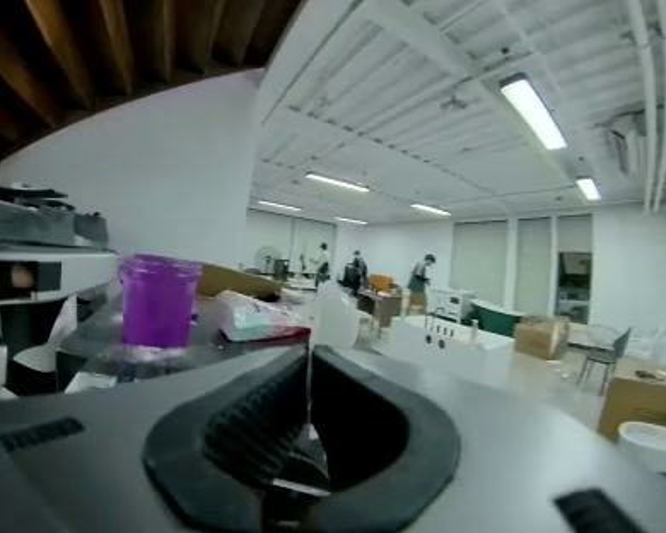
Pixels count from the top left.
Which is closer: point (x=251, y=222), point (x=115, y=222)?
Point (x=115, y=222)
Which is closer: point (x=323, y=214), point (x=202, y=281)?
Point (x=202, y=281)
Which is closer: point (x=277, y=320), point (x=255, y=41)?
Point (x=277, y=320)
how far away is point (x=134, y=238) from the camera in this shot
1.44 m
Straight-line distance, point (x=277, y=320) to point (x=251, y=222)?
4.82 m
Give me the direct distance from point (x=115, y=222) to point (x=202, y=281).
0.81 m
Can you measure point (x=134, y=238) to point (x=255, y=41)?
1.66 m
